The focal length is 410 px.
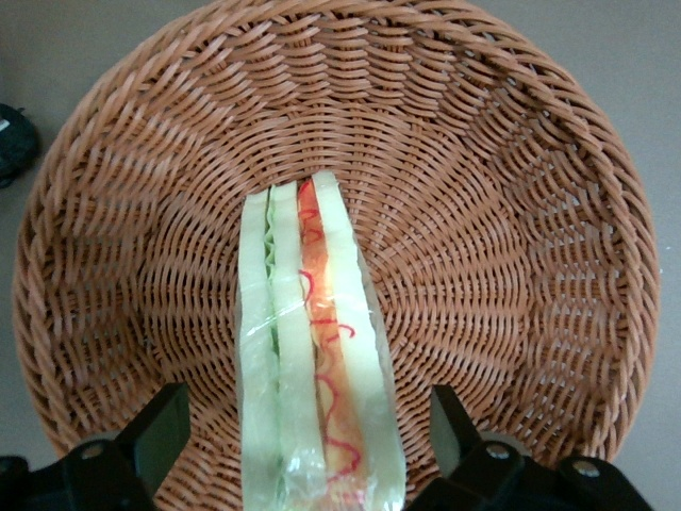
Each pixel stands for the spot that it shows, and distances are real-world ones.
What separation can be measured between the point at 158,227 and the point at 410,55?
15.6 cm

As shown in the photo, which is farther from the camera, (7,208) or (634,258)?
(7,208)

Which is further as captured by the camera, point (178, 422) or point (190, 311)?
point (190, 311)

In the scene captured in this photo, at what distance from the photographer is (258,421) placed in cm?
13.6

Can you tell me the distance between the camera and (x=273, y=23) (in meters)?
0.177

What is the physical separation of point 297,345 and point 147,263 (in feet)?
0.405

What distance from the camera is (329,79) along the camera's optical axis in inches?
8.03

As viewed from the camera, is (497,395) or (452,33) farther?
(497,395)

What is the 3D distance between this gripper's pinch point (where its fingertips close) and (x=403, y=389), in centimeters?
8.4

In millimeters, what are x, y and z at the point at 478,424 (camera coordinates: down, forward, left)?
(94, 238, -78)

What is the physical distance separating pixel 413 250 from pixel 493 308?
0.180 ft

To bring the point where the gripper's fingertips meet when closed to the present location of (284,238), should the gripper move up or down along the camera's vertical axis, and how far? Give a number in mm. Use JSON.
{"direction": "up", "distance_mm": 62}

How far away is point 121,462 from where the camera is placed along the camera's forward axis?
0.102 meters

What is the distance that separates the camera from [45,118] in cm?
22.8

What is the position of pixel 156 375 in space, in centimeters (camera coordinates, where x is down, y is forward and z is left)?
(6.5, 23.2, 10.5)

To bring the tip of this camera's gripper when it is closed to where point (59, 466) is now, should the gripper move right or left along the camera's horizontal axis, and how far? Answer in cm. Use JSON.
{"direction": "left", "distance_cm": 5.9}

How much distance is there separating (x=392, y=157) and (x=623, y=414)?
6.50 inches

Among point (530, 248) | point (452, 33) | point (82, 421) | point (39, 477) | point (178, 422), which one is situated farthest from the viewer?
point (530, 248)

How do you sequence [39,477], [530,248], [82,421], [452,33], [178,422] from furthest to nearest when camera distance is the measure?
[530,248]
[82,421]
[452,33]
[178,422]
[39,477]

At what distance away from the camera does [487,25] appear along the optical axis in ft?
0.564

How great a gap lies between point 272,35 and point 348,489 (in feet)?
0.587

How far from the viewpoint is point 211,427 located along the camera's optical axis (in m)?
0.237

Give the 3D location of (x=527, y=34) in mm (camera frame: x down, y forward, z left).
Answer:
(-126, 228, -102)

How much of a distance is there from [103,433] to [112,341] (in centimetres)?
4.6

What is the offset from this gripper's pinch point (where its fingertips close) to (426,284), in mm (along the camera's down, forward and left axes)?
(-40, 58, -56)

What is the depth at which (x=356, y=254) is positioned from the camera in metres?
0.170

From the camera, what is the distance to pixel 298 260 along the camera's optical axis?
6.56 inches
